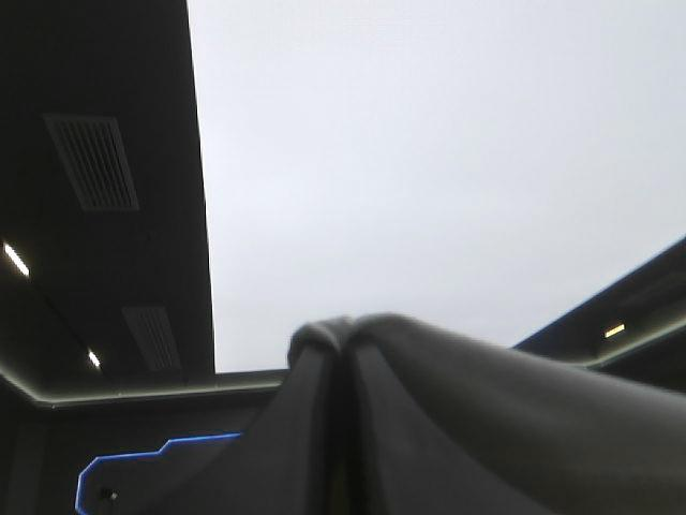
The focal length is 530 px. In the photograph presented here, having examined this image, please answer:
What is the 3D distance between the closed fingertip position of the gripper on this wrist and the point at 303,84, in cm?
171.0

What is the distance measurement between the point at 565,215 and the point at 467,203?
19.21 inches

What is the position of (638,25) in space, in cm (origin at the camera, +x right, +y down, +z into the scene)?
(91.8, -63.2, 164.2)

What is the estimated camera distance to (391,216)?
92.85 inches

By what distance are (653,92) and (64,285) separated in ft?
9.196

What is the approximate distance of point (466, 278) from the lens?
9.380ft

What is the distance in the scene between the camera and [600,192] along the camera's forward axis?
91.37 inches

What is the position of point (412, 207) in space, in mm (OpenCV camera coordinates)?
(322, -103, 2318)

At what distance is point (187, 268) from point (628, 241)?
2.219 meters

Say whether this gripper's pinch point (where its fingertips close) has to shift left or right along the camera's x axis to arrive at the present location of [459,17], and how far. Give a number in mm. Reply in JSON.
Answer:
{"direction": "right", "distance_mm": 355}

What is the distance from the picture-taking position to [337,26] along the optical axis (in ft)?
5.190

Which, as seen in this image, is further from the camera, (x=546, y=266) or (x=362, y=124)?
(x=546, y=266)

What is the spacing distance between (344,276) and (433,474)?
106.20 inches

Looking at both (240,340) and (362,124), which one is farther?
(240,340)

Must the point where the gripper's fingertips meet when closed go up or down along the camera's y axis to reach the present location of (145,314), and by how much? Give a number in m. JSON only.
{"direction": "down", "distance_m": 0.459}

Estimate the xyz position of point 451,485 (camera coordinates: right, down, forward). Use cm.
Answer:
(1.4, 3.0, 6.4)

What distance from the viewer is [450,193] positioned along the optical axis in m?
2.259

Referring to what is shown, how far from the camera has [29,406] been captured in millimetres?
4097

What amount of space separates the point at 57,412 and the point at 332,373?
186.69 inches

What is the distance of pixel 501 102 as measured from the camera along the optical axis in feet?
6.109

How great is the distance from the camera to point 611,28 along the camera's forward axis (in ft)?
5.401

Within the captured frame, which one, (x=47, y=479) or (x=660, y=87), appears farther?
(x=47, y=479)

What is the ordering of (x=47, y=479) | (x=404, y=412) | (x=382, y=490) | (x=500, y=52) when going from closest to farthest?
(x=382, y=490)
(x=404, y=412)
(x=500, y=52)
(x=47, y=479)

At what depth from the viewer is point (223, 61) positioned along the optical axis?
1.659 metres

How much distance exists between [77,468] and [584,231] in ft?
12.330

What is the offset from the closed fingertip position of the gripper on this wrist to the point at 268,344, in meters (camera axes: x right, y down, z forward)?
(-0.451, 0.699, 3.282)

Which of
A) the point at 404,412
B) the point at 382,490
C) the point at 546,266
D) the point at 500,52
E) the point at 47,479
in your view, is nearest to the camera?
the point at 382,490
